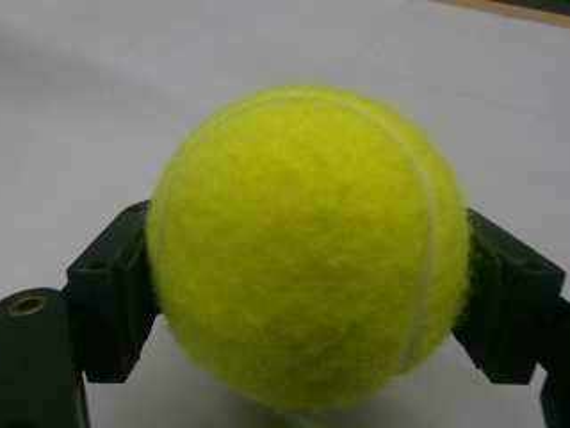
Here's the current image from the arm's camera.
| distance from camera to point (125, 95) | 22.7cm |
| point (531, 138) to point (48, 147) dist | 26.2cm |
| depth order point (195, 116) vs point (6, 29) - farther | Point (6, 29) |
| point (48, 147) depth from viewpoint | 19.2cm |
